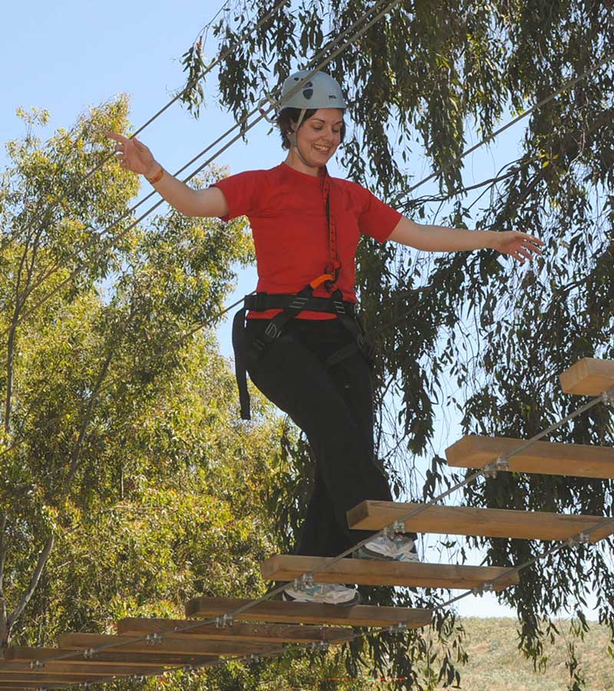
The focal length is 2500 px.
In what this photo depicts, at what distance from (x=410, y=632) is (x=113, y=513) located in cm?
1296

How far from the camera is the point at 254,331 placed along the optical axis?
271 inches

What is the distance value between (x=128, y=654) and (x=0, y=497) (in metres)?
14.2

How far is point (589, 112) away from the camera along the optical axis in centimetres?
1216

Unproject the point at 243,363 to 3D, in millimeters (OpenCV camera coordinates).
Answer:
(-175, 50, 6922)

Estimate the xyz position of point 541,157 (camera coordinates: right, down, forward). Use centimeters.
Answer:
(115, -92, 1227)

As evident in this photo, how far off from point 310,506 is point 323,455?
71 centimetres

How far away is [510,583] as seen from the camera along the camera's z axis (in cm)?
736

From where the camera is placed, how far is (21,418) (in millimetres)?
26734

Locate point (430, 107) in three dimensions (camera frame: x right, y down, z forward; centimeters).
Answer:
(64, -122, 1284)

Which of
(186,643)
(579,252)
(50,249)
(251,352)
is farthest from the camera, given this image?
(50,249)

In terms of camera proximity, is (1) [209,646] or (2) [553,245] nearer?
(1) [209,646]

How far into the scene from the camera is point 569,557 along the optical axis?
11.9 m

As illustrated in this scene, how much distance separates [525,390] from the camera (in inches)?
470

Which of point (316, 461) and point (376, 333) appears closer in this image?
point (316, 461)

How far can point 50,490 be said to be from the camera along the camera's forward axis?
82.8ft

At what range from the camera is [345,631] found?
8.56 meters

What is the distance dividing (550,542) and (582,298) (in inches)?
46.3

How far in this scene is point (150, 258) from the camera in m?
29.3

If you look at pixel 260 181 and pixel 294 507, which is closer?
pixel 260 181

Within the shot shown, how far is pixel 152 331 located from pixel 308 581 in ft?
69.1

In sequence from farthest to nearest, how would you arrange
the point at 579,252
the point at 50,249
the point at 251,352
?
the point at 50,249 > the point at 579,252 > the point at 251,352

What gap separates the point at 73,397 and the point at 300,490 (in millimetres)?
13636
